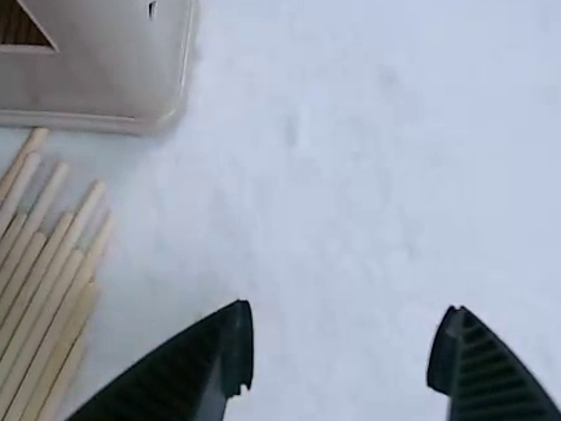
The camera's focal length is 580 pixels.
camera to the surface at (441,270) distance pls 21.8 centimeters.
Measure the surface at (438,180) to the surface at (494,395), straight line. 13.5 centimeters.
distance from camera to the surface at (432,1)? 24.1 centimeters.
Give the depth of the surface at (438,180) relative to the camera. 22.5 centimeters.
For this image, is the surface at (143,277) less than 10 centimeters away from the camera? Nope.
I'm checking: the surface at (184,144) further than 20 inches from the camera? Nope.
